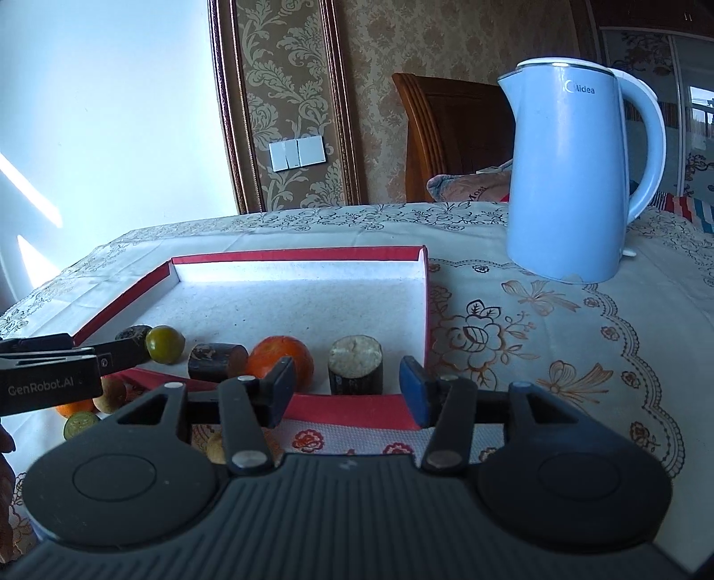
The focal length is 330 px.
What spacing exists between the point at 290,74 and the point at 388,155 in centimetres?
48.3

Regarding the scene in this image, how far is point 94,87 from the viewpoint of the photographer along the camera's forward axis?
0.650m

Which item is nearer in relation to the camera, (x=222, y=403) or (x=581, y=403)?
(x=222, y=403)

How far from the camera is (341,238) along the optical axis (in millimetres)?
468

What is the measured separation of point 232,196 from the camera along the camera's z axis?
952 mm

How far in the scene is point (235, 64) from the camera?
0.775 m

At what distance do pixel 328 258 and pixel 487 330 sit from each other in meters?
0.174

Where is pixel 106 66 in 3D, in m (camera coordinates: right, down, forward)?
(-0.726, -0.653, 0.640)

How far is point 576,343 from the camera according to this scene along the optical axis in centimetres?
20.8

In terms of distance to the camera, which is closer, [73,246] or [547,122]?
[547,122]

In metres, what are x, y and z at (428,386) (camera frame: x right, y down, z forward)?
(0.024, 0.031, 0.094)

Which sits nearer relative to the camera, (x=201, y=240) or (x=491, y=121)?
(x=201, y=240)

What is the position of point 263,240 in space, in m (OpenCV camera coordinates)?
(-0.128, -0.064, 0.500)

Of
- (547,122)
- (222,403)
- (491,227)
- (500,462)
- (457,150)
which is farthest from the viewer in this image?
(457,150)

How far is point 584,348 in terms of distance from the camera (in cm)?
20.2

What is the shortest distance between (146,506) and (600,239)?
38.3 cm

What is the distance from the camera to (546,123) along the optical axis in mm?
258

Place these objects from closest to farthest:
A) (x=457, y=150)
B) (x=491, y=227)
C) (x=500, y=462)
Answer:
(x=500, y=462) < (x=491, y=227) < (x=457, y=150)

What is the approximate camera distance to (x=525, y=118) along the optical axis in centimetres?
28.0

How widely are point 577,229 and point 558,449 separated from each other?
30.4 cm

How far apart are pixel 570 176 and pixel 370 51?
3.470ft

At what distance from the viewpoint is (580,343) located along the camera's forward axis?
0.207 meters

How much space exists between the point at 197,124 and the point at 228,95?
12.7cm
